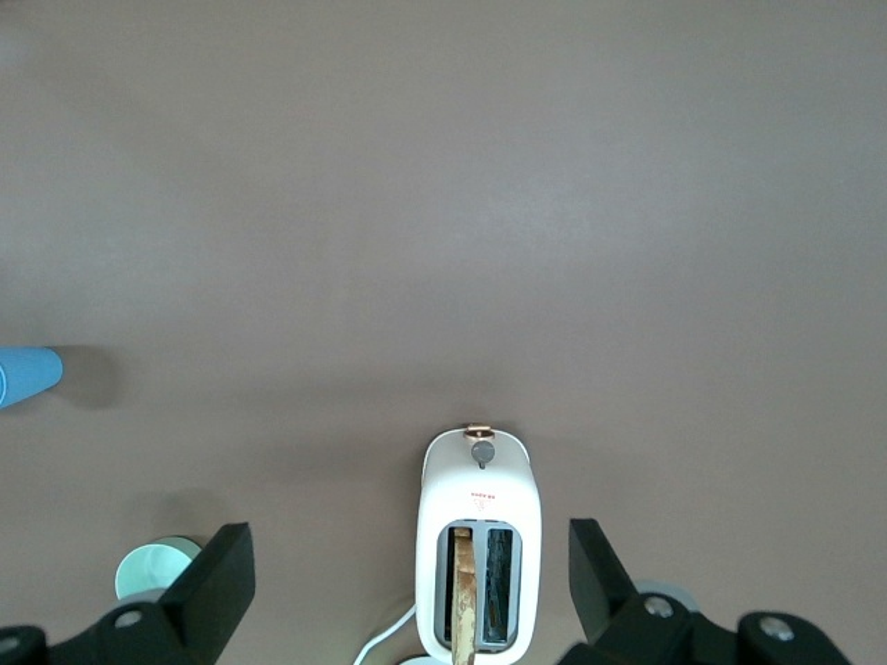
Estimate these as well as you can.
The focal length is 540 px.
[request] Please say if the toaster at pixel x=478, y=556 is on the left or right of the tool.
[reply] Right.
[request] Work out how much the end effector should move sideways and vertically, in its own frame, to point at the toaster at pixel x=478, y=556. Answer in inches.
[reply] Right 1.9 inches, then down 8.6 inches.
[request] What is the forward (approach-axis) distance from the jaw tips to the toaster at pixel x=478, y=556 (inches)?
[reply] ~14.8 inches.
